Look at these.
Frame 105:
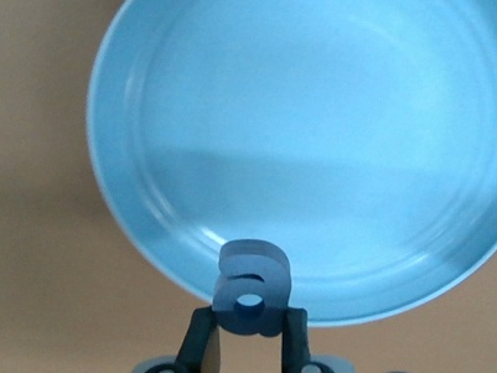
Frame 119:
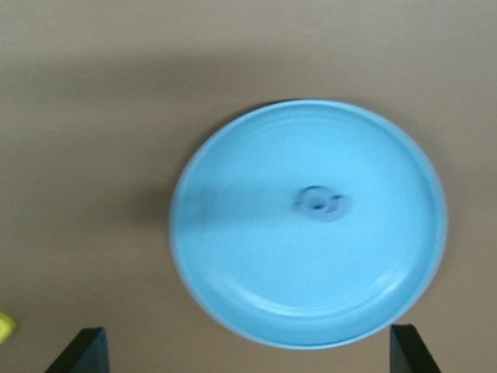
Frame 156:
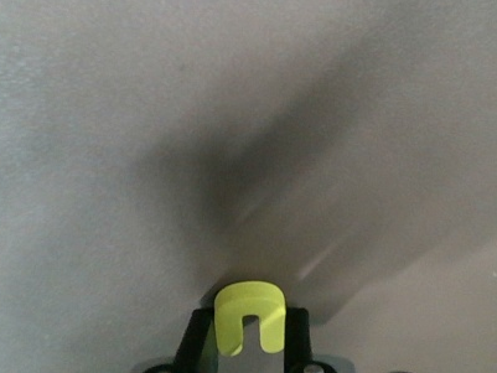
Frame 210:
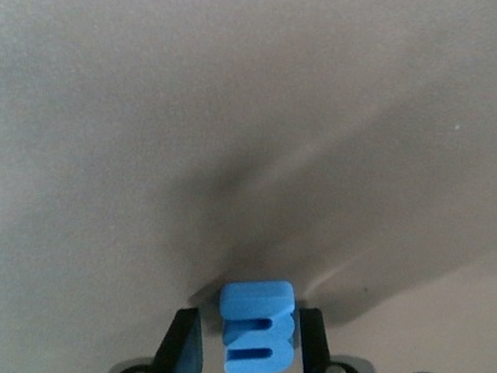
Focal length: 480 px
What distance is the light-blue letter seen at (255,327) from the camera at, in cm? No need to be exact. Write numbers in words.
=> fifteen centimetres
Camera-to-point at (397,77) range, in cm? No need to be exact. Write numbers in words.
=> twelve centimetres
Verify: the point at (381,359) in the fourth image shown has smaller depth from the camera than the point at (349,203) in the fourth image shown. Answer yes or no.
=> no
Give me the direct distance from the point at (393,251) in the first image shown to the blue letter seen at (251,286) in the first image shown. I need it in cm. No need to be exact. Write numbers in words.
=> twelve centimetres
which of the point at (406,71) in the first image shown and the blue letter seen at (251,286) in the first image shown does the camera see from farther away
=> the point at (406,71) in the first image shown
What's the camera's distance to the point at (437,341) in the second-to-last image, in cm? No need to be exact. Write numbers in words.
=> eighteen centimetres
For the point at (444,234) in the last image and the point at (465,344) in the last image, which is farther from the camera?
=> the point at (465,344) in the last image
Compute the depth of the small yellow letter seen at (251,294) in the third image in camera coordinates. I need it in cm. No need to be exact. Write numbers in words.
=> fifteen centimetres
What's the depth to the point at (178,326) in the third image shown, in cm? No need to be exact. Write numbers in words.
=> seventeen centimetres
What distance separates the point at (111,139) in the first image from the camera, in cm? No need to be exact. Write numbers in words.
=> twenty-two centimetres
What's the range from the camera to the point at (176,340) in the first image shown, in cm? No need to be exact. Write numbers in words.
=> thirty-one centimetres
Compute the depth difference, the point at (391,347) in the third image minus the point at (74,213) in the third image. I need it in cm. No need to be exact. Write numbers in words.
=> four centimetres
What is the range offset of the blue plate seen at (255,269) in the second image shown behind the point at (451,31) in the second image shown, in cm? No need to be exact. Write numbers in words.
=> six centimetres
